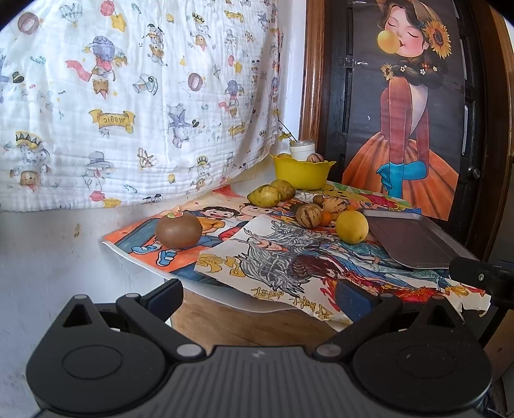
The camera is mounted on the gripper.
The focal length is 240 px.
If this photo were rotated 90 degrees counterclockwise, would the grey metal tray near 413,241 end up nearer the top or bottom?
Answer:
Top
In a re-render with exponential distance fog, which would show weaker contrast, the brown kiwi or the white jar?
Answer:
The white jar
